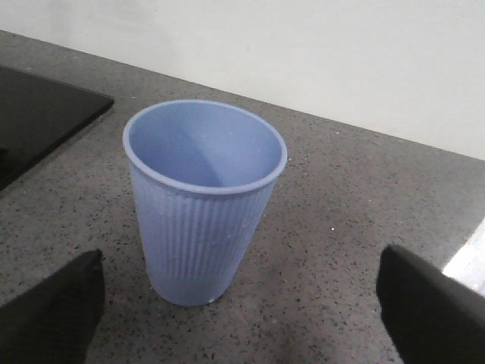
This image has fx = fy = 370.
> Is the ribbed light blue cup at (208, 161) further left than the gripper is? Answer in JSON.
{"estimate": true}
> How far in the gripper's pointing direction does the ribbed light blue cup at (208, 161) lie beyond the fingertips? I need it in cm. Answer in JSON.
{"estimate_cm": 13}
